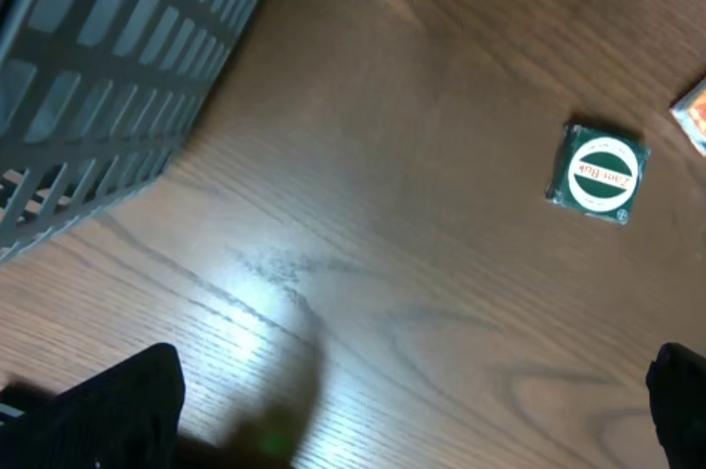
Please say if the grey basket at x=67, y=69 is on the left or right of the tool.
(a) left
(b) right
(a) left

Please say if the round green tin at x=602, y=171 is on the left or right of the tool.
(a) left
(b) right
(b) right

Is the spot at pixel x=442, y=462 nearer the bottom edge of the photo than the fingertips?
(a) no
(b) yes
(b) yes

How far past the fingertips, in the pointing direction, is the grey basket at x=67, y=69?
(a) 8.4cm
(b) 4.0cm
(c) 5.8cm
(a) 8.4cm

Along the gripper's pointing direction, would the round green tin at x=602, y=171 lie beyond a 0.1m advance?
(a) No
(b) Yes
(b) Yes

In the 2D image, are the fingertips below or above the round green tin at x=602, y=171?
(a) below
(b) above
(a) below

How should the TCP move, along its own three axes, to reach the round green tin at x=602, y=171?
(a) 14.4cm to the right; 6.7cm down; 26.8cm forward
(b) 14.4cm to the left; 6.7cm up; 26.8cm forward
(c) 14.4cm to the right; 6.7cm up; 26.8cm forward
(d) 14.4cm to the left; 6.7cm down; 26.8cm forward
(a) 14.4cm to the right; 6.7cm down; 26.8cm forward

